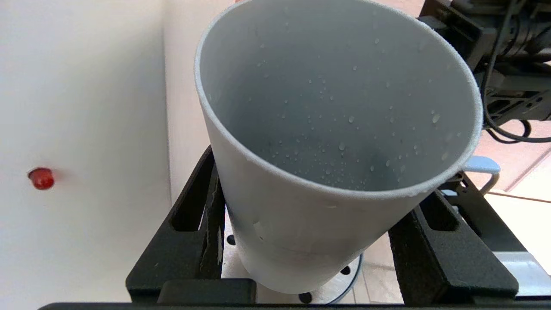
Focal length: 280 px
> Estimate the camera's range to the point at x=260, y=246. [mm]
96mm
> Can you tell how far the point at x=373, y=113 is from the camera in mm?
119mm
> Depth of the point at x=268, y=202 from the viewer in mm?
66mm
